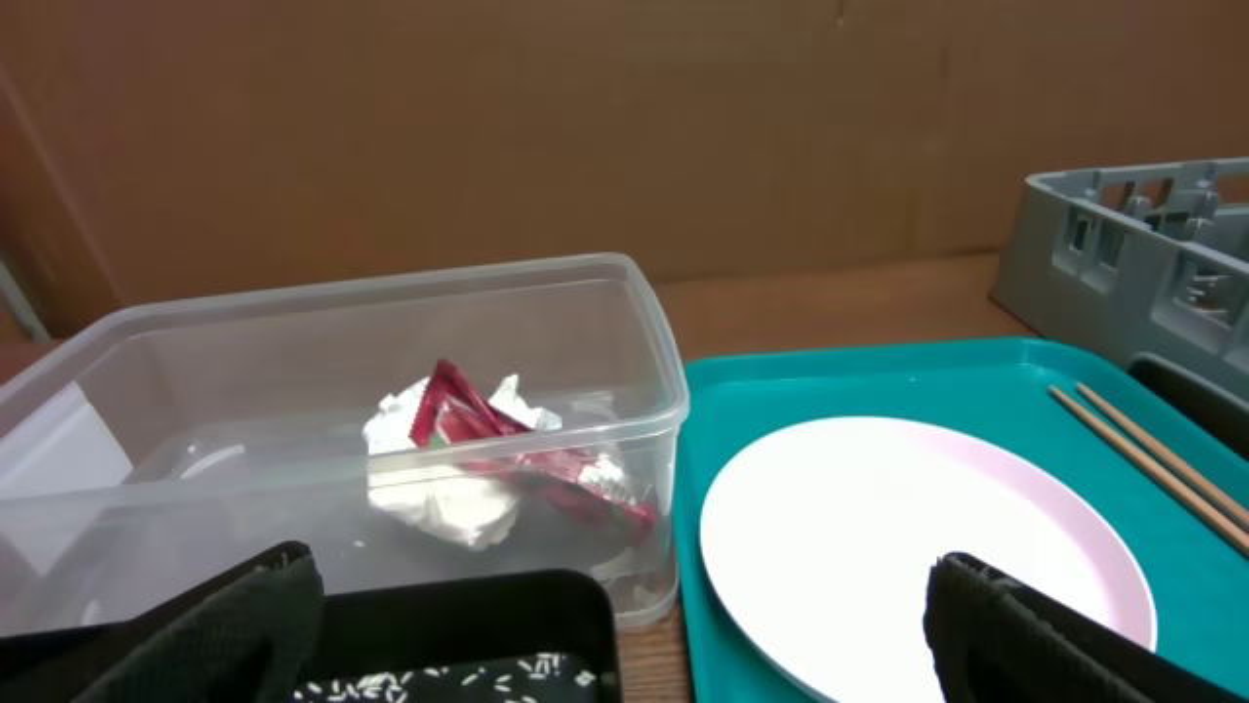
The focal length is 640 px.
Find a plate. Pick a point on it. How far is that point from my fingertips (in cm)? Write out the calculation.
Where the fingertips would meet: pixel (619, 577), depth ≈ 9.5 cm
Plate: pixel (851, 496), depth ≈ 33.5 cm
Forward = object depth - fingertip depth = 33.5 - 9.5 = 24.0 cm
Right of the fingertips ≈ 12.1 cm
Down from the fingertips ≈ 4.2 cm
Total distance = √(forward² + right² + down²) = √(24.0² + 12.1² + 4.2²) = 27.2 cm
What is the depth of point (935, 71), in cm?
54.8
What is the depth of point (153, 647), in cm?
6.3
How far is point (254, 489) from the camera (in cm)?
23.2
